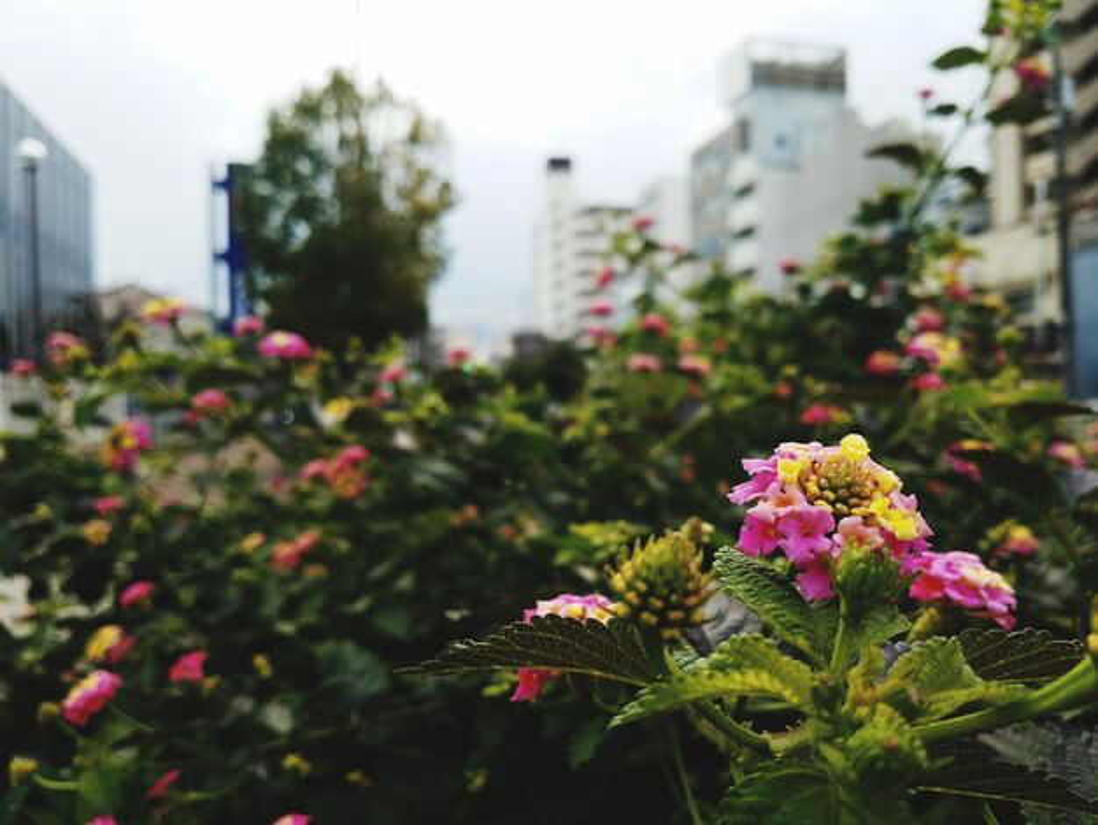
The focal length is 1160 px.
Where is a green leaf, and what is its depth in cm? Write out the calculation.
Location: (551, 650)
Endpoints: (400, 671), (642, 648)
Size in pixels = √((642 - 400)² + (671 - 648)²) = 243 px
Real size ≈ 4.5 cm
Distance = focal length × real size / size in pixels = 1160 × 4.5 / 243 = 21.5 cm
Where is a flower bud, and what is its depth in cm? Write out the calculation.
Location: (662, 585)
Endpoints: (627, 552), (698, 624)
Size in pixels = √((698 - 627)² + (624 - 552)²) = 101 px
Real size ≈ 2.0 cm
Distance = focal length × real size / size in pixels = 1160 × 2.0 / 101 = 23.0 cm
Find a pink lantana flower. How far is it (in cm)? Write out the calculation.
Location: (965, 587)
Endpoints: (914, 564), (1014, 606)
Size in pixels = √((1014 - 914)² + (606 - 564)²) = 108 px
Real size ≈ 2.5 cm
Distance = focal length × real size / size in pixels = 1160 × 2.5 / 108 = 26.9 cm
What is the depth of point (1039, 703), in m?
0.192
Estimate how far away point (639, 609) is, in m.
0.224
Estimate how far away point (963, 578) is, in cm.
26.1
